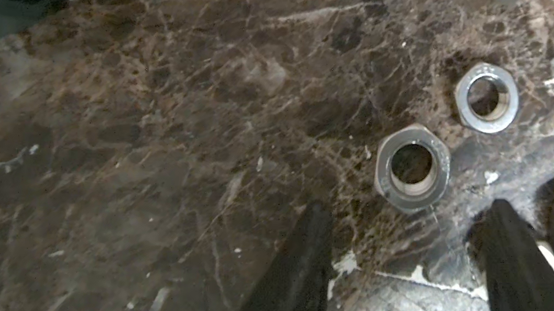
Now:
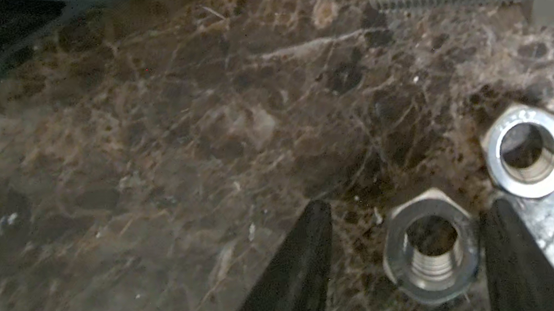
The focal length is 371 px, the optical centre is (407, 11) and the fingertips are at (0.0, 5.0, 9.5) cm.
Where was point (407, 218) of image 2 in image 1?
[395, 144]
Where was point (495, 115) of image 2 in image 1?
[465, 72]
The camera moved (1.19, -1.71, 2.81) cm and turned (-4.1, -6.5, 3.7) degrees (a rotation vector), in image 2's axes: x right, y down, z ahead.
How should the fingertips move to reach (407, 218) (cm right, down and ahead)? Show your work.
Same point in image 1: (395, 144)
Lens distortion: small
With the camera's turn undone = (395, 144) rotated by (4.1, 6.5, -3.7) degrees = (445, 114)
Disparity in y = 114 - 218 = -104 px
Pixels from centre = 114 - 11 = 103 px
Depth = (focal length * move down - pixels from centre * move ahead) / disparity = (371 * (-1.71) - 103 * 2.81) / (-104) = (-634.41 - 289.43) / (-104) = -923.84 / (-104) = 8.9 cm
Right of the camera ~ 0.0 cm
Down from the camera ~ 4.6 cm
From the fingertips = (right, down, depth) - fingertips = (0.0, 4.6, 8.9) - (0.0, 5.0, 9.5) = (0.0, -0.4, -0.6) cm
Between the fingers? yes
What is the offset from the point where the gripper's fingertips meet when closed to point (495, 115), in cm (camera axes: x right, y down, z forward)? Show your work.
Same point in image 1: (465, 72)
Lens distortion: small
With the camera's turn undone = (465, 72) rotated by (4.1, 6.5, -3.7) degrees = (511, 41)
Disparity in y = 41 - 115 = -74 px
Pixels from centre = 41 - 11 = 30 px
Depth = (focal length * move down - pixels from centre * move ahead) / disparity = (371 * (-1.71) - 30 * 2.81) / (-74) = (-634.41 - 84.3) / (-74) = -718.71 / (-74) = 9.7 cm
Right of the camera ~ 2.3 cm
Down from the camera ~ 2.5 cm
From the fingertips = (right, down, depth) - fingertips = (2.3, 2.5, 9.7) - (0.0, 5.0, 9.5) = (2.3, -2.5, 0.2) cm
Between the fingers? no
